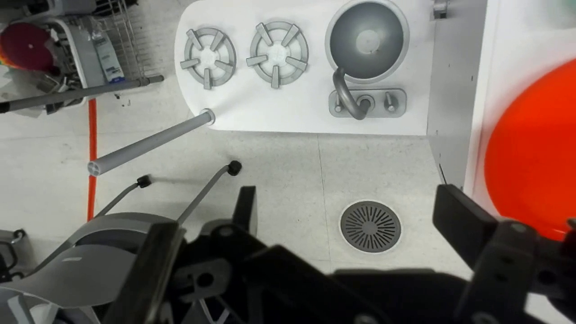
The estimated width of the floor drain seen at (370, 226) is 232 millimetres.
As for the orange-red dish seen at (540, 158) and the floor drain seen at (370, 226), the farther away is the floor drain.
